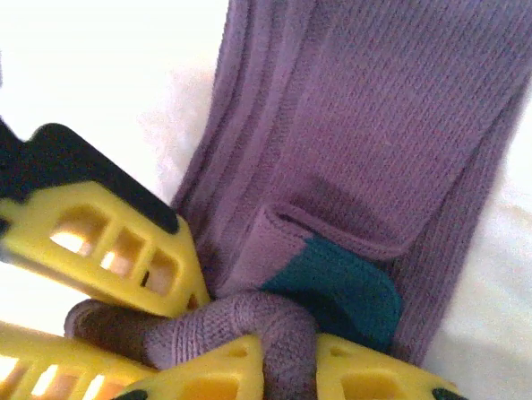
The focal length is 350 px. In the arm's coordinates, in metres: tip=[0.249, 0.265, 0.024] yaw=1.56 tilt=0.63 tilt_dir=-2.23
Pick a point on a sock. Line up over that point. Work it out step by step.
Sock: at (243, 327)
Going straight down, the gripper lands at: (314, 331)
Gap right in the image: about -0.004 m
Gap up in the image: about 0.010 m
Image right, in the arm's axes = (cos(yaw), sin(yaw)) = (cos(1.56), sin(1.56)) = (0.011, 1.000)
Image up, in the arm's axes = (-sin(yaw), cos(yaw)) = (-1.000, 0.011)
Move = gap right * image right + gap up * image up = -0.004 * (0.011, 1.000) + 0.010 * (-1.000, 0.011) = (-0.010, -0.004) m
Target = tip + move = (0.249, 0.265) + (-0.010, -0.004) = (0.239, 0.261) m
Distance to move = sqrt((-0.010)^2 + (-0.004)^2) = 0.011 m
Lined up already (within 0.02 m)? 0.011 < 0.02, so yes
